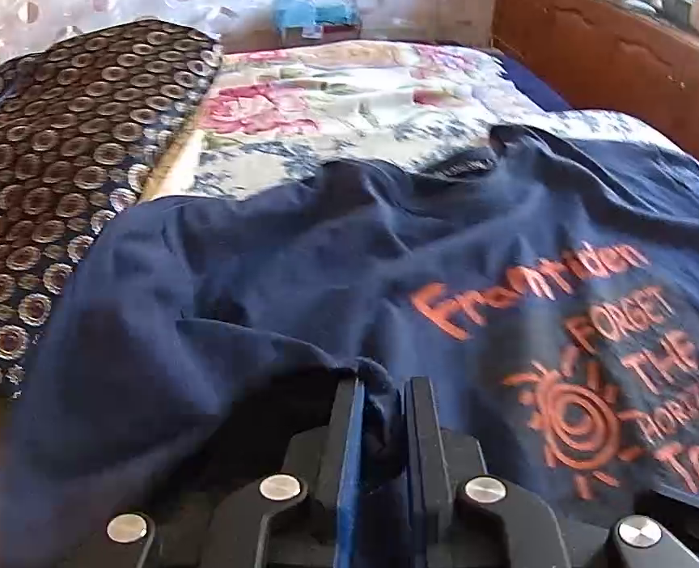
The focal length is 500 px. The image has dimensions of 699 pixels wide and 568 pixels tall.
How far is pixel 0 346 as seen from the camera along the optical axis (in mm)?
175

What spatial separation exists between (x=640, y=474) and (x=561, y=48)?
1.871 meters

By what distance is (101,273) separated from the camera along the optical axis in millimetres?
214

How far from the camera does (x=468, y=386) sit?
0.236 meters

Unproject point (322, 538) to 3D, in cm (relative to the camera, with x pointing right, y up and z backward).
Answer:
(-0.5, -4.0, -7.2)

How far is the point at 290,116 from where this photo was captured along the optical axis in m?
1.017

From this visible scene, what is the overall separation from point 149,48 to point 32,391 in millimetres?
254

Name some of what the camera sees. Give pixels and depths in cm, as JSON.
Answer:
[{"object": "cluttered wooden cabinet", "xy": [683, 69], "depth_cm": 115.8}, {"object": "bed", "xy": [336, 101], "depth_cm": 107.8}, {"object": "navy T-shirt", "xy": [271, 279], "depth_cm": 27.0}]

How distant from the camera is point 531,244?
1.036ft

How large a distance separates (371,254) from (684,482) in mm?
215

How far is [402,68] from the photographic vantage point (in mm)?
1251

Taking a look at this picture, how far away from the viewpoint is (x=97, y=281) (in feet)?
0.690

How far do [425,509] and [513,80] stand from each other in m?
1.404

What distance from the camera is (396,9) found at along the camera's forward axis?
185.8 centimetres

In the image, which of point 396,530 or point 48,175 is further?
point 48,175

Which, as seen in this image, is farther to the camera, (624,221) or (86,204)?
(624,221)

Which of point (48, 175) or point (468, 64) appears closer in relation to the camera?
point (48, 175)

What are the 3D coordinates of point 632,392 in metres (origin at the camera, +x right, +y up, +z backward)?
(0.153, -0.060, -0.236)
